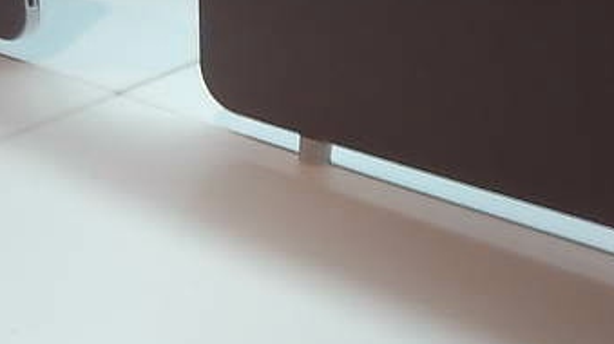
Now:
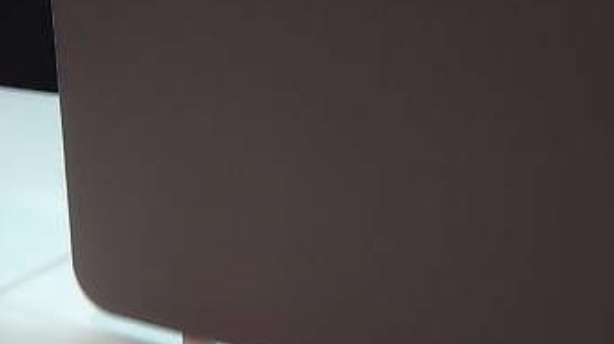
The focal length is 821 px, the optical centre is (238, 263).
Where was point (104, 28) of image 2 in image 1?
out of view
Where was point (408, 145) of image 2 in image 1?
out of view
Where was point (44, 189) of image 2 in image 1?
out of view
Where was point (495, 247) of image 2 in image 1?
out of view
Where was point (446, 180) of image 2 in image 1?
out of view
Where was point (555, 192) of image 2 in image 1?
out of view
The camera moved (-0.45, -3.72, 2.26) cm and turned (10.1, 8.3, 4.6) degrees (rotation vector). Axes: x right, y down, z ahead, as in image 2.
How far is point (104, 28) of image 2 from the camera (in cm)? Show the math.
Same point in image 1: out of view, so can't triangulate
Depth by eye: about 49.8 cm
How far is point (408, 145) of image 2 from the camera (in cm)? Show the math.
Same point in image 1: out of view, so can't triangulate
Depth by eye: about 43.5 cm
